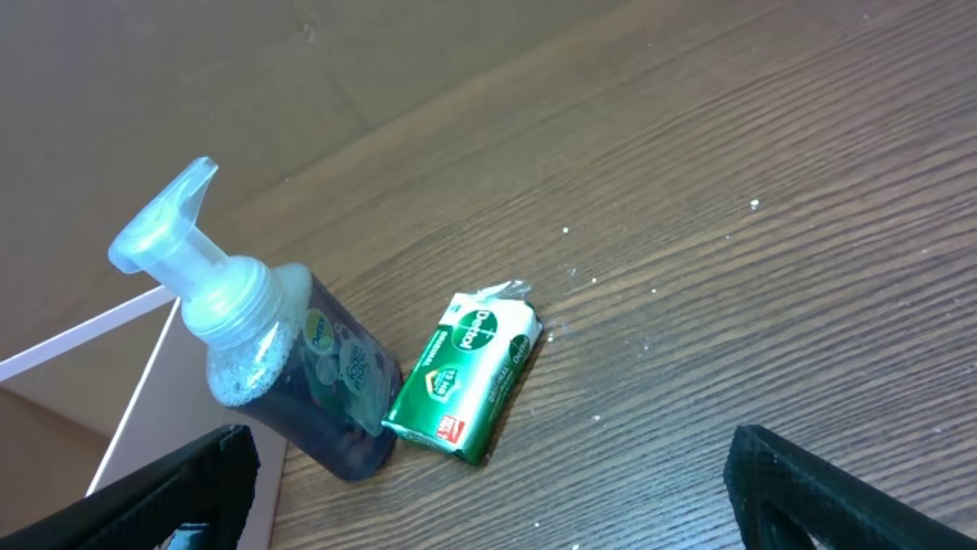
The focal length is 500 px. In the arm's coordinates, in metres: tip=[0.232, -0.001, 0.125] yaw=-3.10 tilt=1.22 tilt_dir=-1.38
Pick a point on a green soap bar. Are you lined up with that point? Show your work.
Green soap bar: at (464, 375)
Spot straight below the gripper: below the picture
Offset right in the picture: about -0.060 m
Offset up in the picture: about 0.098 m
Picture right, in the arm's axes = (cos(yaw), sin(yaw)) = (cos(-3.10), sin(-3.10)) = (-0.999, -0.042)
Picture up, in the arm's axes = (-sin(yaw), cos(yaw)) = (0.042, -0.999)
Move = offset right * picture right + offset up * picture up = -0.060 * (-0.999, -0.042) + 0.098 * (0.042, -0.999) = (0.064, -0.095) m
New position = tip + move = (0.232, -0.001) + (0.064, -0.095) = (0.296, -0.096) m
Distance to move = sqrt(0.064^2 + (-0.095)^2) = 0.115 m
Lined up (within 0.02 m)? 0.115 >= 0.02, so no
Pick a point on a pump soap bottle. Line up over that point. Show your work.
Pump soap bottle: at (290, 359)
Spot straight below the gripper: below the picture
Offset right in the picture: about -0.116 m
Offset up in the picture: about 0.083 m
Picture right, in the arm's axes = (cos(yaw), sin(yaw)) = (cos(-3.10), sin(-3.10)) = (-0.999, -0.042)
Picture up, in the arm's axes = (-sin(yaw), cos(yaw)) = (0.042, -0.999)
Move = offset right * picture right + offset up * picture up = -0.116 * (-0.999, -0.042) + 0.083 * (0.042, -0.999) = (0.119, -0.078) m
New position = tip + move = (0.232, -0.001) + (0.119, -0.078) = (0.351, -0.079) m
Distance to move = sqrt(0.119^2 + (-0.078)^2) = 0.142 m
Lined up already (within 0.02 m)? 0.142 >= 0.02, so no
